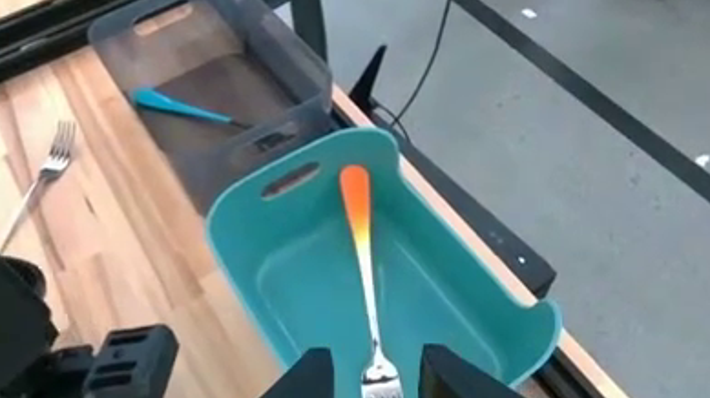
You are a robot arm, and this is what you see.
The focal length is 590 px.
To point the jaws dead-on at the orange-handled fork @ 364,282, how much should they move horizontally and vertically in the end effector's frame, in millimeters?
15 mm to the right; 98 mm down

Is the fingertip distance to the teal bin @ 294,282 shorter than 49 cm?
yes

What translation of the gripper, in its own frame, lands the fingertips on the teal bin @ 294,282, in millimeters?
34 mm to the left; 110 mm down; 308 mm forward

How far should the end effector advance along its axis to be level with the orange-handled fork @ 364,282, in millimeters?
279 mm

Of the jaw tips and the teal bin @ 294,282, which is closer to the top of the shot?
the teal bin @ 294,282

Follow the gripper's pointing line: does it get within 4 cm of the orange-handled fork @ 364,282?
no

